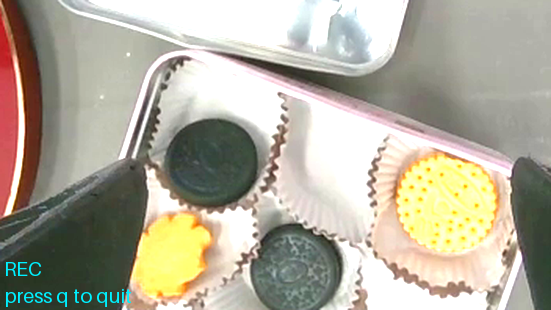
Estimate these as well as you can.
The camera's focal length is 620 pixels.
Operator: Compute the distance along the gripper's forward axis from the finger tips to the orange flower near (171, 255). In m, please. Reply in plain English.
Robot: Moving straight along its axis, the tool tip reaches the level of the orange flower near (171, 255) after 0.053 meters.
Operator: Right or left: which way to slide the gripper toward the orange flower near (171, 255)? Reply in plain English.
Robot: The side of the gripper that the orange flower near (171, 255) is on is the left.
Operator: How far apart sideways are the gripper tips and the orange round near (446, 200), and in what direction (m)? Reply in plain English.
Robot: Taken left-right from the claw, the orange round near (446, 200) is located 0.053 meters right.
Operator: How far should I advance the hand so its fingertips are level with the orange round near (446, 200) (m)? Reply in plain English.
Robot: In the gripper's forward direction, the gap from the tips to the orange round near (446, 200) measures 0.064 meters.
